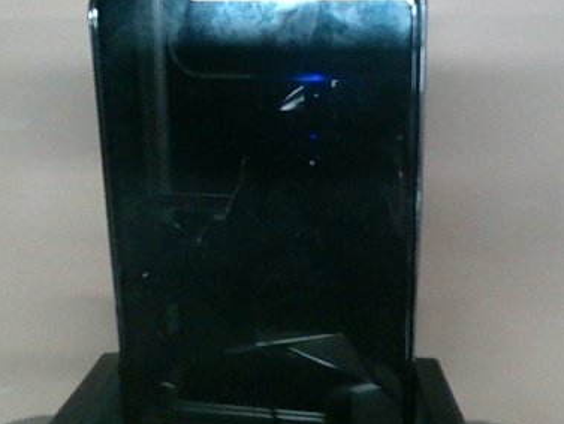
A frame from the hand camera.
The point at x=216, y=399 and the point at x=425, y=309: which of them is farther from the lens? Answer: the point at x=425, y=309
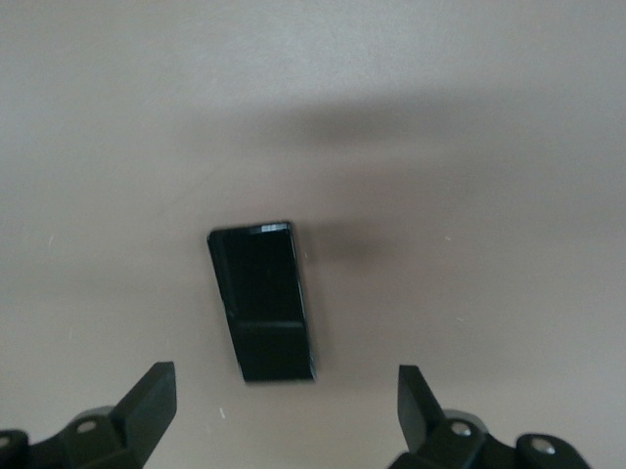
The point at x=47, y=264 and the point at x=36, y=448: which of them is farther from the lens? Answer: the point at x=47, y=264
